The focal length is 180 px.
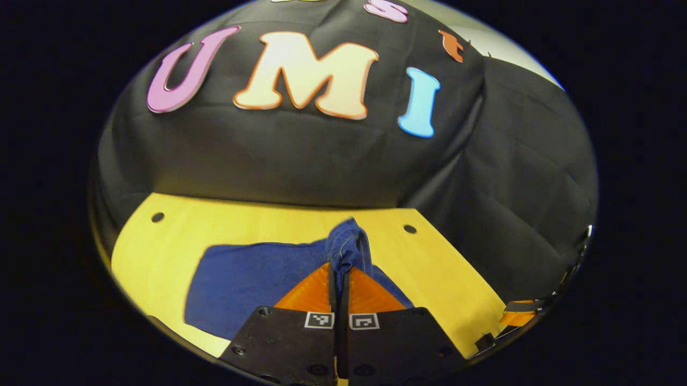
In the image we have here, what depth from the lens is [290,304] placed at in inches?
2.92

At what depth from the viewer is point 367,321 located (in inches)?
2.31

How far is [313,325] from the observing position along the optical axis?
0.055 m

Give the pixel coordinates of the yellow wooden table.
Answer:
(177,225)
